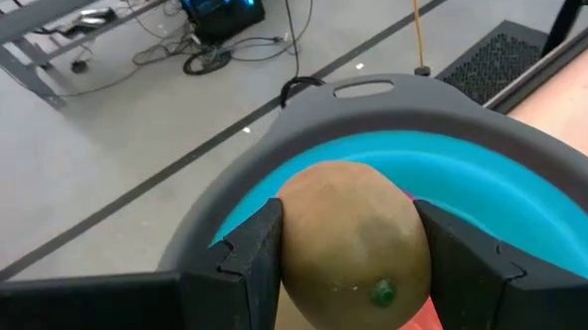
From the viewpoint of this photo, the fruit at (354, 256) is 0.083 m away.
